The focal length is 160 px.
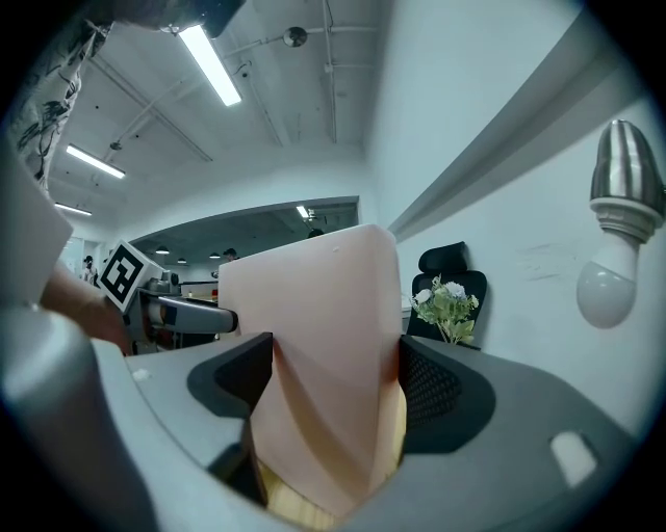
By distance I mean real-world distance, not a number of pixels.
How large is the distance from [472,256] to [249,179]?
293.1 centimetres

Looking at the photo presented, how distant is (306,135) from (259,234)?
4.227 metres

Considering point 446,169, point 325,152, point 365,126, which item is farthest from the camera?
point 325,152

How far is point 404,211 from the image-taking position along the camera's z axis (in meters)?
1.128

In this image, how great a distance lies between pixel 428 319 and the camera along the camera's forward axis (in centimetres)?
38.5

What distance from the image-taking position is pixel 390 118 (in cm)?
101.3

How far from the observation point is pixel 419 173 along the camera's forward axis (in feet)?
2.681

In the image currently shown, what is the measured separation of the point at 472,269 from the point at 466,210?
1.009ft

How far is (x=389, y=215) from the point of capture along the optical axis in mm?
1466

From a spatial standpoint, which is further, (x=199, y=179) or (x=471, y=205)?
(x=199, y=179)

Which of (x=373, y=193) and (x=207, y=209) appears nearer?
(x=373, y=193)

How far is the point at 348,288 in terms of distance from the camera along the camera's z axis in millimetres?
76

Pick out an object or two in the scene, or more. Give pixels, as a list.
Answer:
- pink box (324,354)

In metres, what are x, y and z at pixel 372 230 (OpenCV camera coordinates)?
(0.020, -0.016, 0.076)

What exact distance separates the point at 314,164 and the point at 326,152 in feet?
0.949

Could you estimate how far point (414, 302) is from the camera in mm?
407

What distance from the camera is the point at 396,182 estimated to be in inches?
46.49

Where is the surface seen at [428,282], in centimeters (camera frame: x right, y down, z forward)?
(59.8, 12.9, 89.1)
